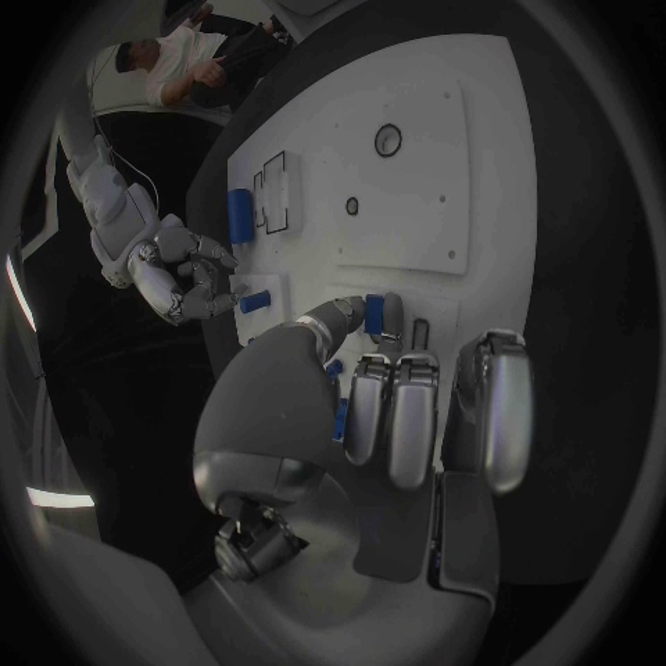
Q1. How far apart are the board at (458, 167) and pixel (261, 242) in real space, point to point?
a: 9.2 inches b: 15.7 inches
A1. a

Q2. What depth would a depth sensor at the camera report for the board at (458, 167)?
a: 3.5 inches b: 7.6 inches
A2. a

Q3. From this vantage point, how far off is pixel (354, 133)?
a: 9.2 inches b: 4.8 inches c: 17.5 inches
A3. b

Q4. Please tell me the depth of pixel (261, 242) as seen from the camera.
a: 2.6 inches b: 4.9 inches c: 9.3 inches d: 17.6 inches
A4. c

